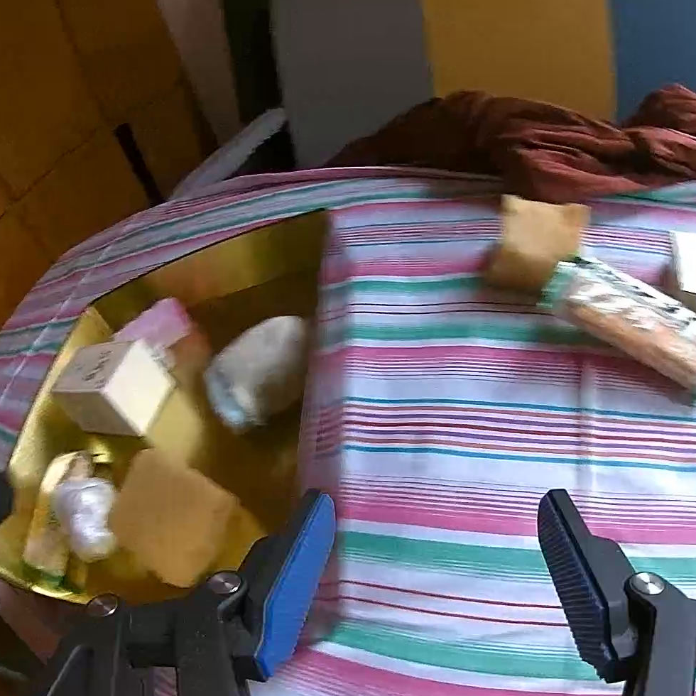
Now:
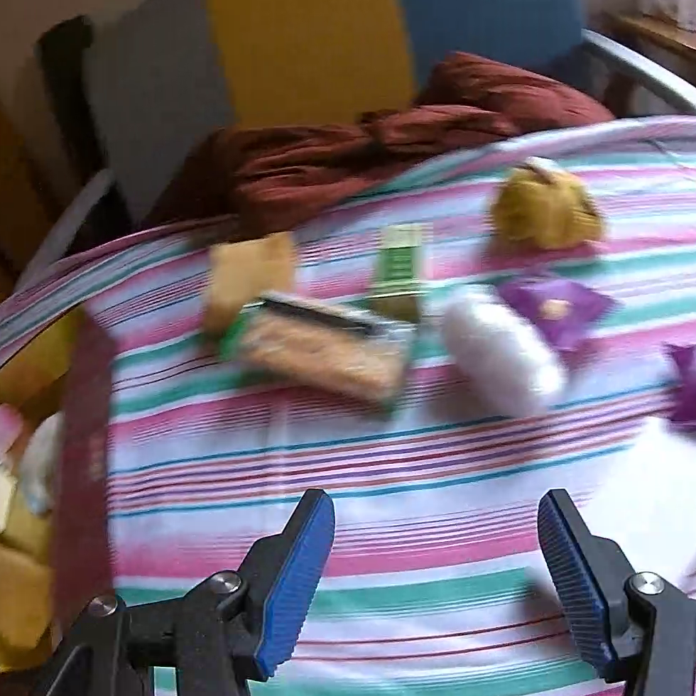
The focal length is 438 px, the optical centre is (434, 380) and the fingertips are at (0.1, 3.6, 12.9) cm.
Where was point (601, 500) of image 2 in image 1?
out of view
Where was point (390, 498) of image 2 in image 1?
out of view
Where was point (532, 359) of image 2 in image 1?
out of view
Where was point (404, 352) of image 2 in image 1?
out of view
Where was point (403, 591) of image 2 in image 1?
out of view
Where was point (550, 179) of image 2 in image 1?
out of view
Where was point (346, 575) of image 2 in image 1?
[658, 543]
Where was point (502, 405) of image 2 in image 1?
out of view
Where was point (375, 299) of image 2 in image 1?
[687, 293]
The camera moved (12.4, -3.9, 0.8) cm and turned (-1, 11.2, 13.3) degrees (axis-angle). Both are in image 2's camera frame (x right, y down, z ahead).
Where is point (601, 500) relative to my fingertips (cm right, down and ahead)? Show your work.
Match in image 1: out of view, so can't triangulate
Depth ≈ 17.3 cm
Right of the camera ≈ 7.2 cm
Down from the camera ≈ 5.1 cm
From the fingertips = (right, down, depth) - fingertips = (7.2, 5.1, 17.3) - (0.1, 3.6, 12.9) = (7.1, 1.5, 4.4) cm
Between the fingers? no
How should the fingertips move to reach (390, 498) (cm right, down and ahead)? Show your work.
Match in image 1: out of view, so can't triangulate
Depth ≈ 20.4 cm
Right of the camera ≈ -2.1 cm
Down from the camera ≈ 5.7 cm
From the fingertips = (right, down, depth) - fingertips = (-2.1, 5.7, 20.4) - (0.1, 3.6, 12.9) = (-2.2, 2.1, 7.5) cm
Between the fingers? no
